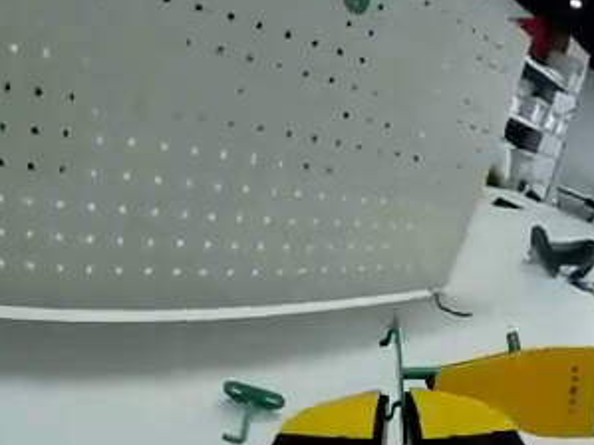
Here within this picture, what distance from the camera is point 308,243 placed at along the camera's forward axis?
405mm

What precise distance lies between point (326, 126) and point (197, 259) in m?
0.161

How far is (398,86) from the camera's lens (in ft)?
1.239

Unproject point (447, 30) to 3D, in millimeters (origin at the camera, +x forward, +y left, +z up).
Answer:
(376, -148, 196)

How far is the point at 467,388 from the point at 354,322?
34.0 cm

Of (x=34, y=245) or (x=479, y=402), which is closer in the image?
(x=479, y=402)

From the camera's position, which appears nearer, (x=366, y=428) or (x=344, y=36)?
(x=366, y=428)

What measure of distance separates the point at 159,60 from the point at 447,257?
423mm

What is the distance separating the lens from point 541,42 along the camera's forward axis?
3738 millimetres

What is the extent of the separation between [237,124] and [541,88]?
4513 mm

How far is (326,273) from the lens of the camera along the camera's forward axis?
0.434 m

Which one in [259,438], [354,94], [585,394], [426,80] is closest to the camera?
[585,394]

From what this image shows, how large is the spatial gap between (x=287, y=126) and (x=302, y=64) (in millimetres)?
53

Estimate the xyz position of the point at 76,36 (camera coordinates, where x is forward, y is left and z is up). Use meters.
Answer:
(0.239, 0.158, 0.119)

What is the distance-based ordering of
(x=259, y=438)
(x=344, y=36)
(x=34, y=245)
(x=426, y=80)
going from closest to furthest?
1. (x=259, y=438)
2. (x=34, y=245)
3. (x=344, y=36)
4. (x=426, y=80)

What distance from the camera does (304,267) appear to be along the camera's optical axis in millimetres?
416

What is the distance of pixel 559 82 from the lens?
361.7cm

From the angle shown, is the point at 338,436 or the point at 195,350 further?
the point at 195,350

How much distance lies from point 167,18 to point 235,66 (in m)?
0.065

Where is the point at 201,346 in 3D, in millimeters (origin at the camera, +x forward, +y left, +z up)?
(341, 84, -104)

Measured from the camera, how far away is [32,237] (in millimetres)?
278

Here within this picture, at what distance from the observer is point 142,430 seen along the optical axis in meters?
0.240

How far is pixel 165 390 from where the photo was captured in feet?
0.923
